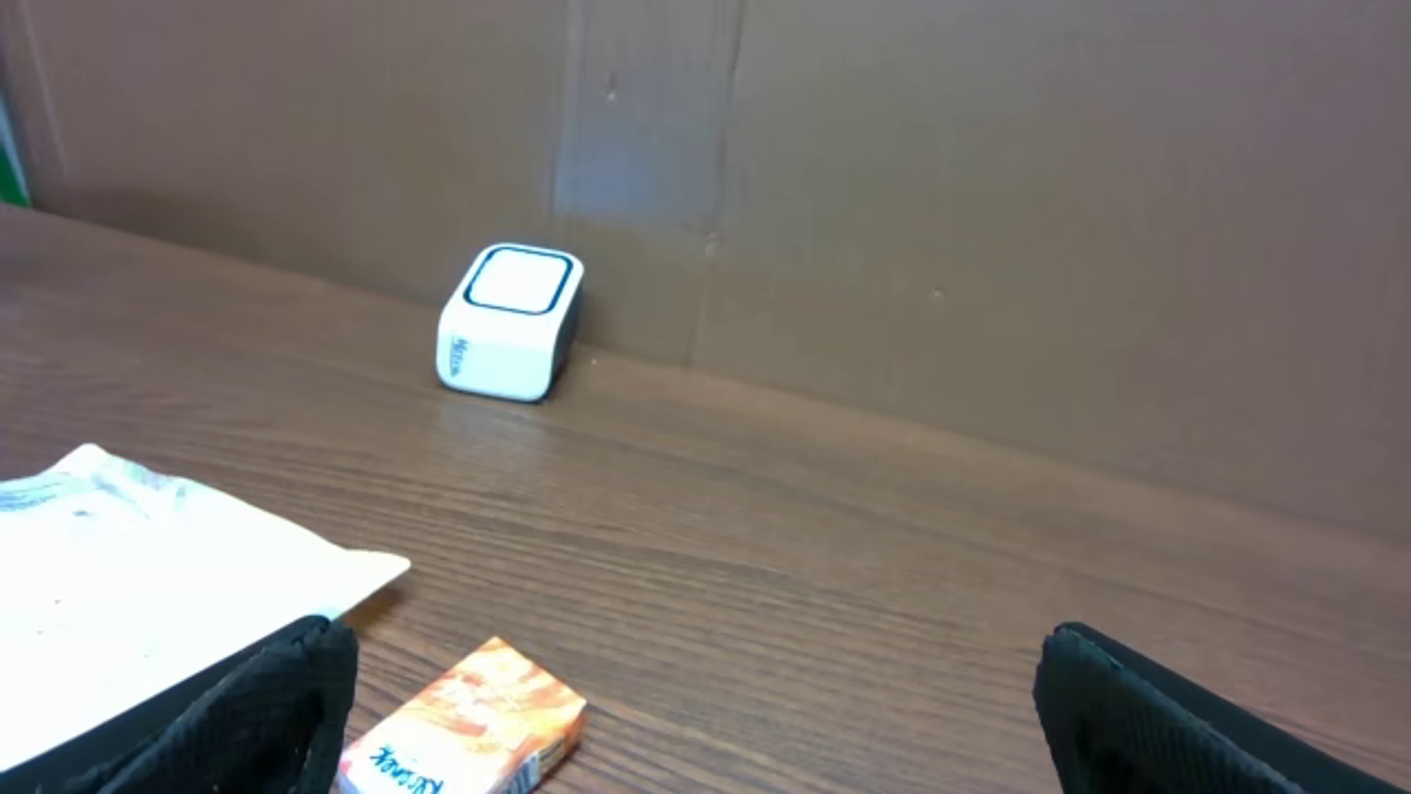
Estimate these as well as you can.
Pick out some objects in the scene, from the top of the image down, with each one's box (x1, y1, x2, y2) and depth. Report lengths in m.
- white cube device: [437, 245, 584, 401]; 0.530 m
- white plastic bag: [0, 446, 410, 772]; 0.300 m
- orange and white box: [337, 637, 586, 794]; 0.261 m

